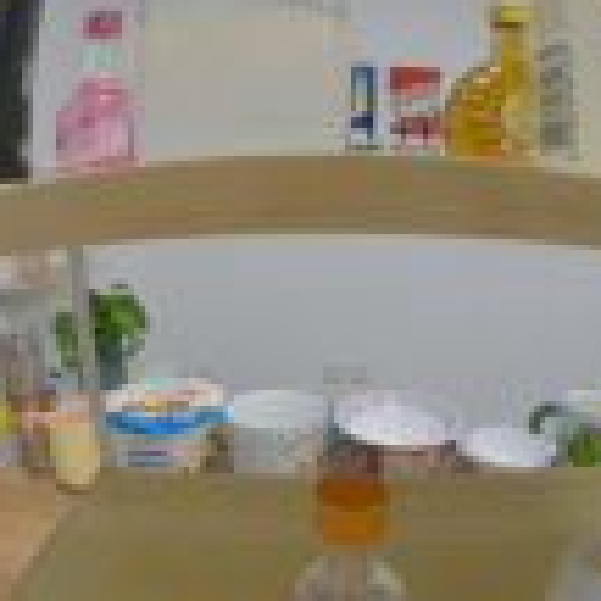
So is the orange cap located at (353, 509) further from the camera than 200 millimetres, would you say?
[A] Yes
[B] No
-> B
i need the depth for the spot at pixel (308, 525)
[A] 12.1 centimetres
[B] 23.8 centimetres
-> B
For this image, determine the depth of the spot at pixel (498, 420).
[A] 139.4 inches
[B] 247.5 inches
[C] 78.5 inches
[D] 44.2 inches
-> C
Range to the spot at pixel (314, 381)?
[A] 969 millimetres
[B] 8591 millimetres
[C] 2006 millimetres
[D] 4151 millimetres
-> C
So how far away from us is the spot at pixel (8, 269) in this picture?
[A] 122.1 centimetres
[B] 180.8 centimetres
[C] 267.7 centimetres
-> A
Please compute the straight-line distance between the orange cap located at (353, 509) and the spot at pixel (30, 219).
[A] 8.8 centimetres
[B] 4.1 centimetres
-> A
